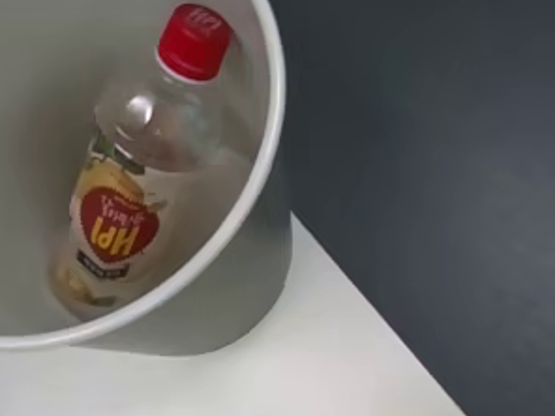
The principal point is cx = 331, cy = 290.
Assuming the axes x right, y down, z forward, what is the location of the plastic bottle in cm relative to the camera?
-10.1, -6.6, 39.0
